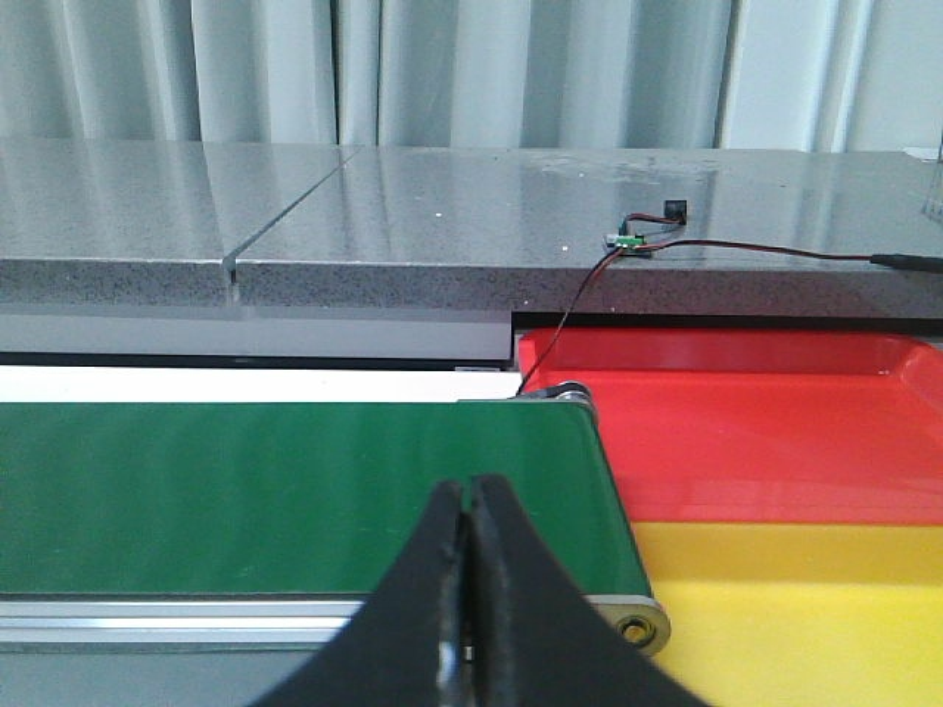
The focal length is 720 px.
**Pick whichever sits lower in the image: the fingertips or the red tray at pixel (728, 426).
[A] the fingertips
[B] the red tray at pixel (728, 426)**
[A]

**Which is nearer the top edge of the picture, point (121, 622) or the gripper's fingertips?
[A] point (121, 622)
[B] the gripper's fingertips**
[B]

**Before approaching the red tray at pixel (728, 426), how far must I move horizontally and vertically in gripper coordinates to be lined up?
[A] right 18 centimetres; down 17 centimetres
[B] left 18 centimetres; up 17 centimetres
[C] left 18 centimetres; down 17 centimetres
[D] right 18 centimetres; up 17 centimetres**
[A]

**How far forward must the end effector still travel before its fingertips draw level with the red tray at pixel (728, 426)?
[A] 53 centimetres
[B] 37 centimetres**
[B]

